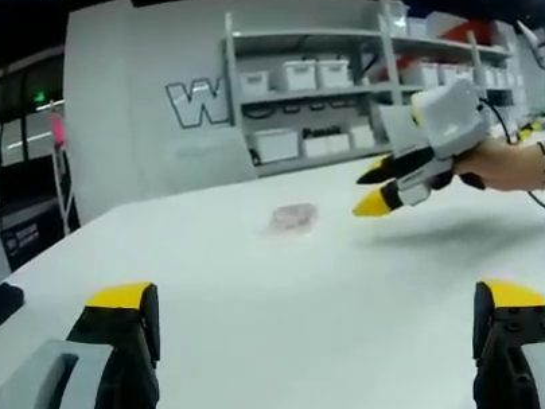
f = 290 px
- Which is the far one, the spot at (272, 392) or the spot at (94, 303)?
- the spot at (272, 392)
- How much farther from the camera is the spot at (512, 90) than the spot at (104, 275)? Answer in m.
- roughly 2.797 m
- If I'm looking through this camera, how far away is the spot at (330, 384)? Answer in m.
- roughly 0.139 m
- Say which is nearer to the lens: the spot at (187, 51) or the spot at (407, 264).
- the spot at (407, 264)
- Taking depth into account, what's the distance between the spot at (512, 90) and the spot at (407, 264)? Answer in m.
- roughly 5.079 m
